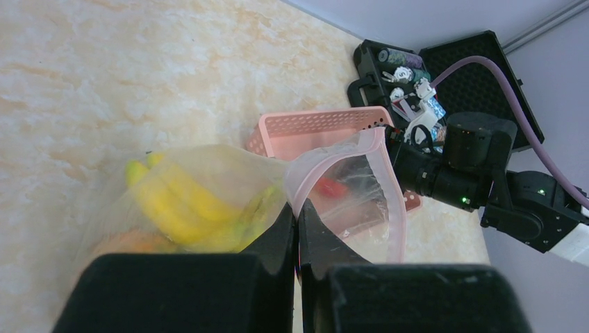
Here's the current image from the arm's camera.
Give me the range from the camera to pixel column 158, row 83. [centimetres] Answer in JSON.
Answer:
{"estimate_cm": 44.9}
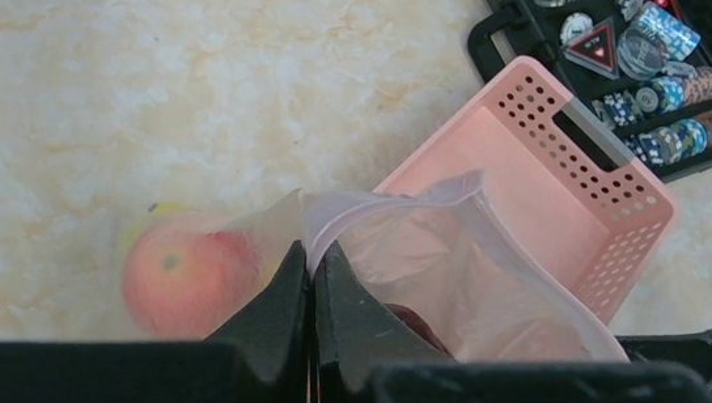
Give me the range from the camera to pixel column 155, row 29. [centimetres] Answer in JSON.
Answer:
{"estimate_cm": 53.2}
